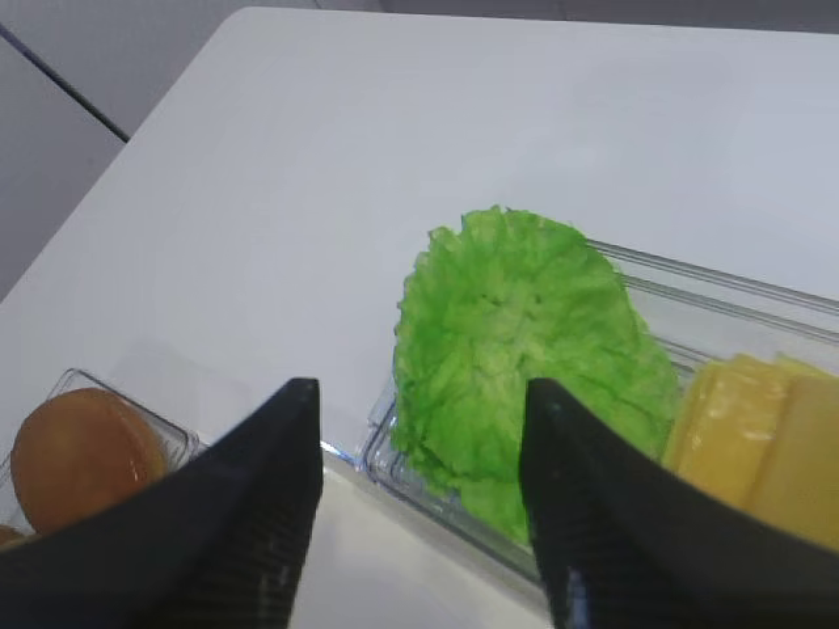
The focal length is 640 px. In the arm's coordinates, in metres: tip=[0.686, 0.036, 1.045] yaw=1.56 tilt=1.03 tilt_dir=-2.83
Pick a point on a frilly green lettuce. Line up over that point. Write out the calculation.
Frilly green lettuce: pixel (523, 341)
Spot straight below the gripper: (637, 583)
Error right in the picture: about -0.020 m
Error up in the picture: about 0.092 m
Picture right, in the arm's axes = (cos(yaw), sin(yaw)) = (cos(1.56), sin(1.56)) = (0.011, 1.000)
Picture up, in the arm's axes = (-sin(yaw), cos(yaw)) = (-1.000, 0.011)
Move = error right * picture right + error up * picture up = -0.020 * (0.011, 1.000) + 0.092 * (-1.000, 0.011) = (-0.092, -0.019) m
New position = tip + move = (0.686, 0.036) + (-0.092, -0.019) = (0.594, 0.017) m
Distance to move = sqrt((-0.092)^2 + (-0.019)^2) = 0.094 m
Lined up before the move (within 0.02 m)? 0.094 >= 0.02, so no
